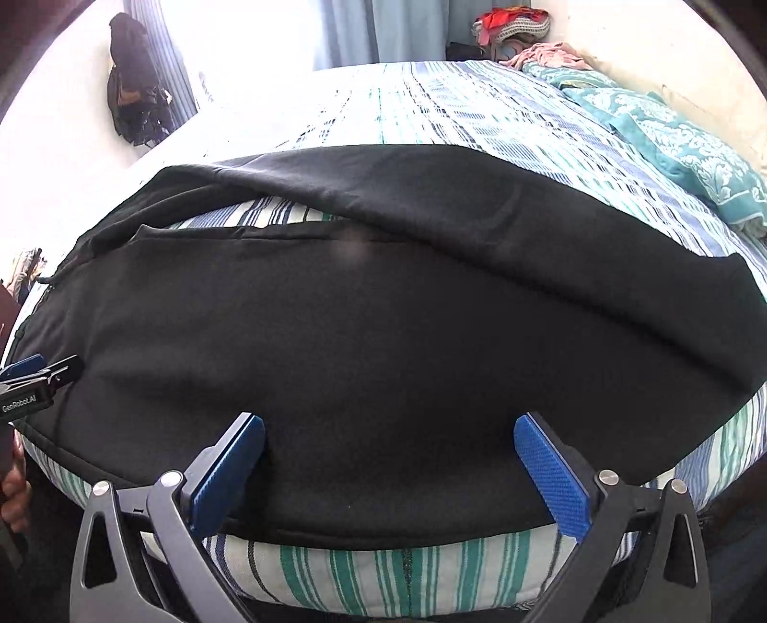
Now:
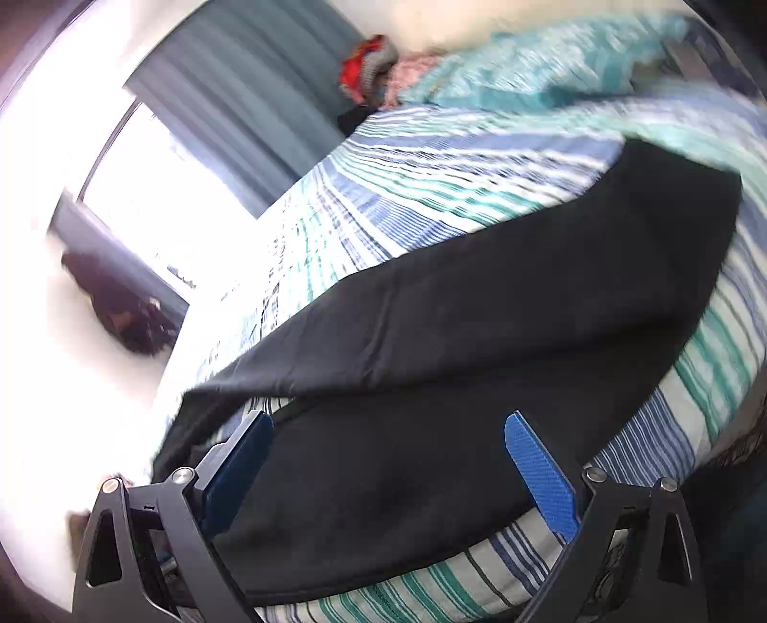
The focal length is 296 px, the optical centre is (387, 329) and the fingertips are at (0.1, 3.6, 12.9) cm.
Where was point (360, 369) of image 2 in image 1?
[479, 235]
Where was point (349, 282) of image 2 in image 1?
[460, 150]
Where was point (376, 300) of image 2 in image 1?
[499, 184]
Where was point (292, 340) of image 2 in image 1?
[360, 162]
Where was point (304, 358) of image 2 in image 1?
[377, 186]
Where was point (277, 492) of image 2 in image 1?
[261, 334]
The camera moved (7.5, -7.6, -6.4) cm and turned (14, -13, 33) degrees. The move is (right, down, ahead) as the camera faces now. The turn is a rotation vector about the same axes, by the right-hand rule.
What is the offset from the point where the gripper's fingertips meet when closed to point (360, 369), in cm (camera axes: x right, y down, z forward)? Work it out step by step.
Match in image 1: (479, 235)
Lens distortion: small
Without the rotation = (479, 235) rotated by (-14, 13, -33) degrees = (497, 249)
Shift in x = 497 - 360 = 137 px
Pixels from centre = 497 - 387 = 110 px
Depth = (focal length · move right - pixels from centre · move ahead) / shift = (296 · 7.5 - 110 · (-6.4)) / 137 = (2220 - (-704)) / 137 = 2924 / 137 = 21.3 cm
Right of the camera = (x - centre x) · depth / focal length = (360 - 387) · 21.3 / 296 = -1.9 cm
Down from the camera = (y - centre y) · depth / focal length = (369 - 329) · 21.3 / 296 = 2.9 cm
From the fingertips = (right, down, depth) - fingertips = (-1.9, 2.9, 21.3) - (0.1, 3.6, 12.9) = (-2.0, -0.7, 8.4) cm
Would closing now pinch that exact spot? no
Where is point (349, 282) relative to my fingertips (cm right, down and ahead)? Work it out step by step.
Match in image 1: (460, 150)
Lens distortion: large, but it mostly cancels out here
Without the rotation = (460, 150) rotated by (-14, 13, -33) degrees = (434, 202)
Shift in x = 434 - 349 = 85 px
Pixels from centre = 434 - 387 = 47 px
Depth = (focal length · move right - pixels from centre · move ahead) / shift = (296 · 7.5 - 47 · (-6.4)) / 85 = (2220 - (-300.8)) / 85 = 2520.8 / 85 = 29.7 cm
Right of the camera = (x - centre x) · depth / focal length = (349 - 387) · 29.7 / 296 = -3.8 cm
Down from the camera = (y - centre y) · depth / focal length = (282 - 329) · 29.7 / 296 = -4.7 cm
From the fingertips = (right, down, depth) - fingertips = (-3.8, -4.7, 29.7) - (0.1, 3.6, 12.9) = (-3.9, -8.3, 16.8) cm
Would closing now pinch that exact spot? no
